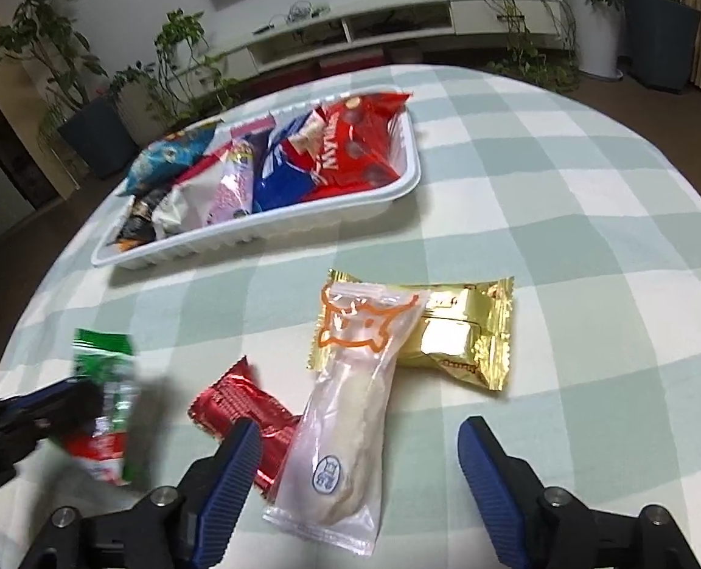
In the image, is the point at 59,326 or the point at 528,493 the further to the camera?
the point at 59,326

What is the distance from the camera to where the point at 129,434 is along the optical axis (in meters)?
0.175

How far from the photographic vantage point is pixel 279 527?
0.126 metres

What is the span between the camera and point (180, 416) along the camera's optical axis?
0.573 feet

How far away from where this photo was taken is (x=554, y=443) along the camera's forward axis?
0.397 feet

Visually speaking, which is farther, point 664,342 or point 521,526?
point 664,342

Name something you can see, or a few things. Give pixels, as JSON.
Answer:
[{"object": "clear-wrapped bar", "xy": [347, 416]}]

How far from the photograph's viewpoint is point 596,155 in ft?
0.760

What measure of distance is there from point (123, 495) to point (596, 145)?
407 mm

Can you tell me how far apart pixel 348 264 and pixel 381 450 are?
0.363 ft

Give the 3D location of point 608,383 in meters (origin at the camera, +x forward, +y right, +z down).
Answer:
(0.128, 0.111, 0.039)

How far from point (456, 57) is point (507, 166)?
1854mm

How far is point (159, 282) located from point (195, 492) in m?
0.218

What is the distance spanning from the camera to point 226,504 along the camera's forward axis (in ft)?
0.255

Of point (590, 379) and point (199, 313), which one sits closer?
point (590, 379)

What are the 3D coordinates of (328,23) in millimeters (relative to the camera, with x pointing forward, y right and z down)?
(1648, -121, -1421)

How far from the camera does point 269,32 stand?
1534mm

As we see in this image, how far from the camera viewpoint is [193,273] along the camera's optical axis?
24.9 centimetres
